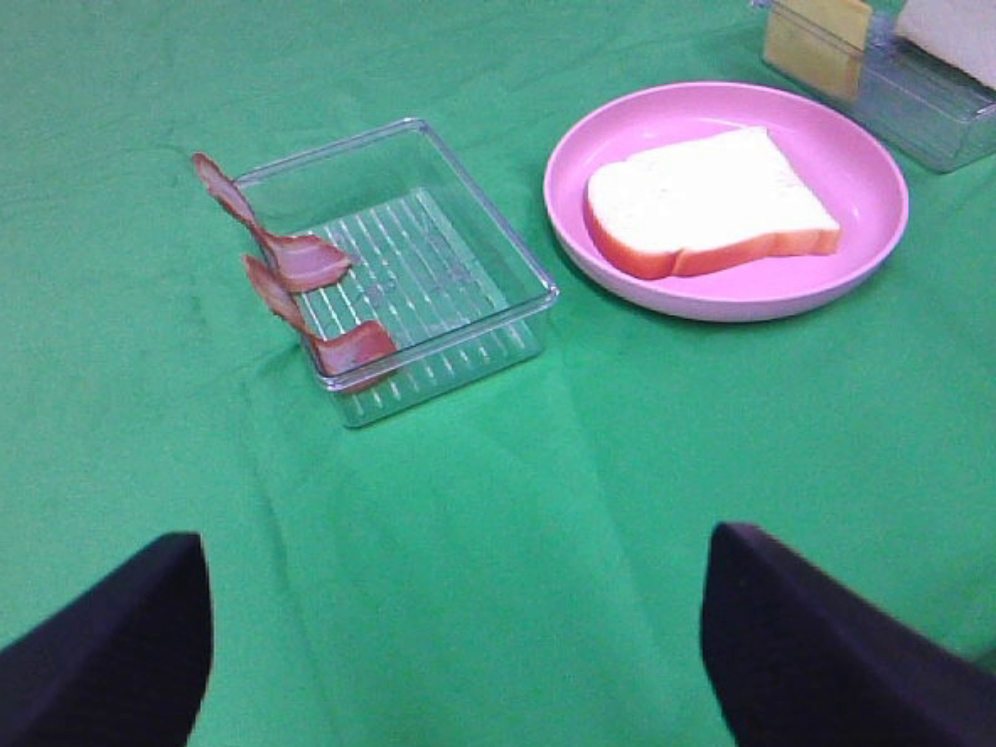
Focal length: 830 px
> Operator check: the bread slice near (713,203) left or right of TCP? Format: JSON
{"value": "right"}
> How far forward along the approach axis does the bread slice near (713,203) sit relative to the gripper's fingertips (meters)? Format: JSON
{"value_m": 0.397}
